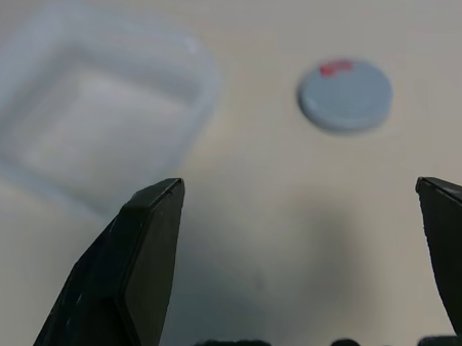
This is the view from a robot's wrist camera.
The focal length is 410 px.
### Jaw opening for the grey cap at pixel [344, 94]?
5.4 centimeters

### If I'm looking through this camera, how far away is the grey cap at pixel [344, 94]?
23.4 centimeters

